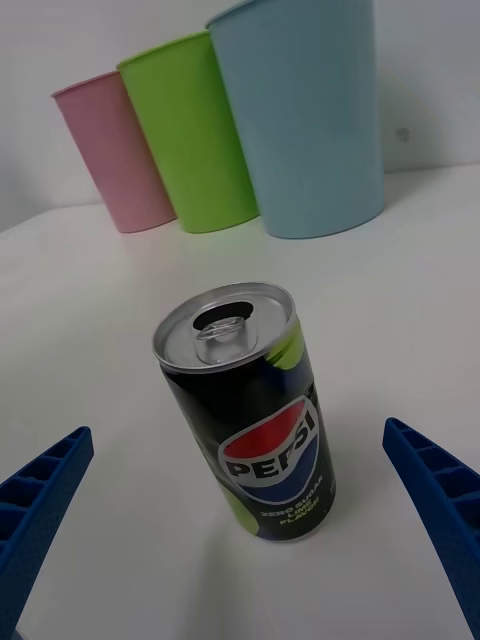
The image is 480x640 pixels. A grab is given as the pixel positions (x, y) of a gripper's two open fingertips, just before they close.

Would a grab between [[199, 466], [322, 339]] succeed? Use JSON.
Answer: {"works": true}

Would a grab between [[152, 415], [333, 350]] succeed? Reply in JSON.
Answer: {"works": true}

